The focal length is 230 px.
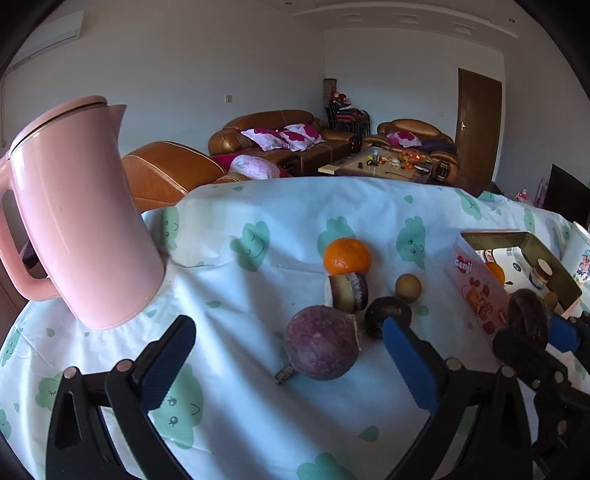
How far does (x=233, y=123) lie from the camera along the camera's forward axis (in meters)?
2.295

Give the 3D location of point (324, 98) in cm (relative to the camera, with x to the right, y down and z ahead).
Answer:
(72.6, -307.1, 370.4)

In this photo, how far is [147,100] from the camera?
4.803ft

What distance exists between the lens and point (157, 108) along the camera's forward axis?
1586 mm

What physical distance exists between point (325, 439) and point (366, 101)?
15.454 feet

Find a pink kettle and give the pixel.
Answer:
(81,218)

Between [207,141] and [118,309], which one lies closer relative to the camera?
[118,309]

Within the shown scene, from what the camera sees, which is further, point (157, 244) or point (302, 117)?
point (302, 117)

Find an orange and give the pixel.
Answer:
(346, 256)

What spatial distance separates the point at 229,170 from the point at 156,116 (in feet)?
4.321

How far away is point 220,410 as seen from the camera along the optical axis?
119mm

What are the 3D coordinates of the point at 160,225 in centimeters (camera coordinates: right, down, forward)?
(-17.0, -3.6, 26.4)

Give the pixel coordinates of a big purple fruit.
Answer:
[322,343]

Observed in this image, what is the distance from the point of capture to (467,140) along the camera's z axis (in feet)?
9.003

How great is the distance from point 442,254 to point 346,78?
15.461ft

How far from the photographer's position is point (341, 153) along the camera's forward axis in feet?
9.294

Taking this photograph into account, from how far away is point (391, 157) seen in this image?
1848 millimetres

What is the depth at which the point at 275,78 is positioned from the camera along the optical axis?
2621 millimetres

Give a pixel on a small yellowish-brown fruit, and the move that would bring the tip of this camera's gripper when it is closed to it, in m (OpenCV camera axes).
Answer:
(408,288), offset (0.109, -0.002, 0.051)

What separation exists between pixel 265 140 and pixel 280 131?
1.707 ft

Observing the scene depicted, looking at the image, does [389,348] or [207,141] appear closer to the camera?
[389,348]
